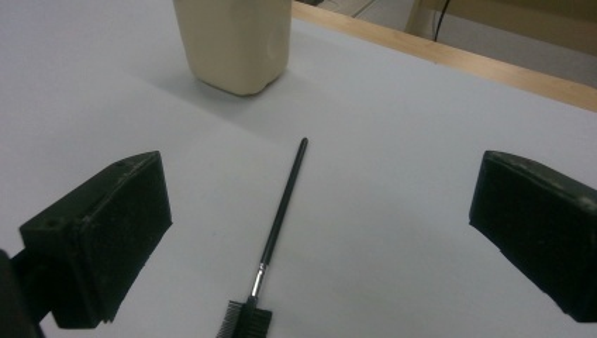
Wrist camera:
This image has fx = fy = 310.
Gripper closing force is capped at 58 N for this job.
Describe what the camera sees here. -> A thin black-handled tool with bristles at one end lies on a pale tabletop between two dark gripper fingers. A beige container with rounded corners stands behind it, partly cut off by the top of the picture. Past the table's wood-coloured edge, a bit of floor and a dark cable can be seen.
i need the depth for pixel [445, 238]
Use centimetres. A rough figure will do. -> 20 cm.
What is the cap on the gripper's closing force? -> 58 N
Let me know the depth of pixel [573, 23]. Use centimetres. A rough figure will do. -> 114 cm.
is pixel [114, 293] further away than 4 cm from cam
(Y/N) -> Y.
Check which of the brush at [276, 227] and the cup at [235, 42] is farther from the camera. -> The cup.
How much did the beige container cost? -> The photo can't tell me that.
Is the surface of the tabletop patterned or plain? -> It looks plain, with no obvious pattern.
